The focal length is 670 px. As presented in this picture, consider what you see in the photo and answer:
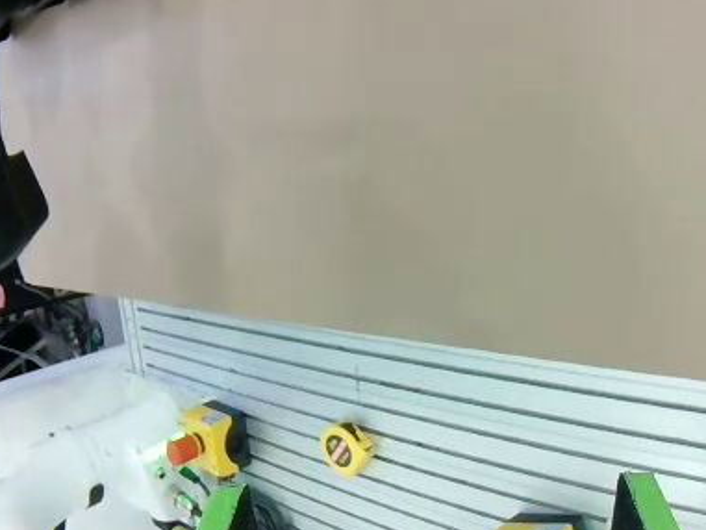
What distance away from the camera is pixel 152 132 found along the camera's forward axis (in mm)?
650

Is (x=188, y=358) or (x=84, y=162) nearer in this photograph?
(x=84, y=162)

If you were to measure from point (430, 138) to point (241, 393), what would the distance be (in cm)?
54.9

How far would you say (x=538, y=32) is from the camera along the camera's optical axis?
361 millimetres

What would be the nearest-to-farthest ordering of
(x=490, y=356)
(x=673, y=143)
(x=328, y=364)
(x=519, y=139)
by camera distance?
(x=673, y=143) < (x=519, y=139) < (x=490, y=356) < (x=328, y=364)

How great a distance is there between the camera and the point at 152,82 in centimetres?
63.3

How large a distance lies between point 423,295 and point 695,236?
0.629 feet

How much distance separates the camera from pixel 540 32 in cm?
36.0

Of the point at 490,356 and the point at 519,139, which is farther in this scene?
the point at 490,356

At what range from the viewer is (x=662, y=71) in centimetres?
31.7

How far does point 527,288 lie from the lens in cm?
40.0

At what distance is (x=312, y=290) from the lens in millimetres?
531

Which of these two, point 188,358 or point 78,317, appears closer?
point 188,358

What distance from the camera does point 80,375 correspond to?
2.026 meters

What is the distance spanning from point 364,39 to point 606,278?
23.0 centimetres

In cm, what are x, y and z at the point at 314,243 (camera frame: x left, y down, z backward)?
(3.0, -1.7, -51.9)

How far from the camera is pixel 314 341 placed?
754 mm

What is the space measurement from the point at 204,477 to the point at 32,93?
1.946 ft

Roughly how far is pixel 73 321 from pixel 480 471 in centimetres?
306.6

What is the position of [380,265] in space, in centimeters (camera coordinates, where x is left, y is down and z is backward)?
(-2.0, 0.1, -47.8)

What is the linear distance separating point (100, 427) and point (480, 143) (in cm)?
74.2

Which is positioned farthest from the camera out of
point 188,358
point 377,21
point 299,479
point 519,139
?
point 188,358

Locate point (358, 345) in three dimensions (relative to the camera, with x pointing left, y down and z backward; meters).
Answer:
(-0.005, 0.085, -0.706)
